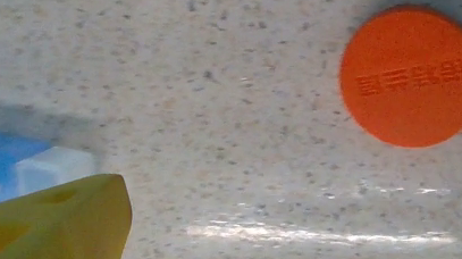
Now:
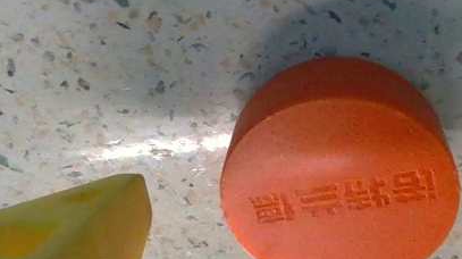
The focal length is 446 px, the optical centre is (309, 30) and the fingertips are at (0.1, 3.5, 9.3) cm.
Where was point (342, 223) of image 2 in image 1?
[409, 96]
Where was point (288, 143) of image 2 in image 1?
[380, 41]
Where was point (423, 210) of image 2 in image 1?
[459, 88]
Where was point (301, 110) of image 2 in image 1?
[387, 19]
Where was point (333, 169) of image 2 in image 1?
[404, 59]
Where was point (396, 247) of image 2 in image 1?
[442, 114]
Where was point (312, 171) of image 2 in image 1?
[393, 60]
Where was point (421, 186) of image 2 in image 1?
[457, 70]
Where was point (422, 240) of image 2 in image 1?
[459, 110]
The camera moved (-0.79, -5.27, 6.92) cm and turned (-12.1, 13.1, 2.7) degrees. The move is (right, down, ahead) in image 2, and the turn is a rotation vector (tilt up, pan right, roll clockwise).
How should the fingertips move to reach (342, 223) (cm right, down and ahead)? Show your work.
In image 1: (409, 96)
Lens distortion: small
With the camera's turn undone = (409, 96) rotated by (12.1, -13.1, -2.7) degrees = (305, -2)
Parallax in y = -2 - 223 = -225 px
Pixels from centre = -2 - 30 = -32 px
Depth = (focal length * move down - pixels from centre * move ahead) / parallax = (446 * (-5.27) - (-32) * 6.92) / (-225) = (-2350.42 - (-221.44)) / (-225) = -2128.98 / (-225) = 9.5 cm
Right of the camera = (x - centre x) * depth / focal length = (342 - 309) * 9.5 / 446 = 0.7 cm
Down from the camera = (y - centre y) * depth / focal length = (223 - 30) * 9.5 / 446 = 4.1 cm
From the fingertips = (right, down, depth) - fingertips = (0.7, 4.1, 9.5) - (0.1, 3.5, 9.3) = (0.6, 0.6, 0.2) cm
Would closing now pinch that exact spot? yes
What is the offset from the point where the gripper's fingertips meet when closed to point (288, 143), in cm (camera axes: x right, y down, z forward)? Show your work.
In image 1: (380, 41)
Lens distortion: small
With the camera's turn undone = (380, 41) rotated by (12.1, -13.1, -2.7) degrees = (276, -55)
Parallax in y = -55 - 143 = -198 px
Pixels from centre = -55 - 30 = -85 px
Depth = (focal length * move down - pixels from centre * move ahead) / parallax = (446 * (-5.27) - (-85) * 6.92) / (-198) = (-2350.42 - (-588.2)) / (-198) = -1762.22 / (-198) = 8.9 cm
Right of the camera = (x - centre x) * depth / focal length = (288 - 309) * 8.9 / 446 = -0.4 cm
Down from the camera = (y - centre y) * depth / focal length = (143 - 30) * 8.9 / 446 = 2.3 cm
From the fingertips = (right, down, depth) - fingertips = (-0.4, 2.3, 8.9) - (0.1, 3.5, 9.3) = (-0.5, -1.2, -0.4) cm
Would closing now pinch that exact spot? maybe
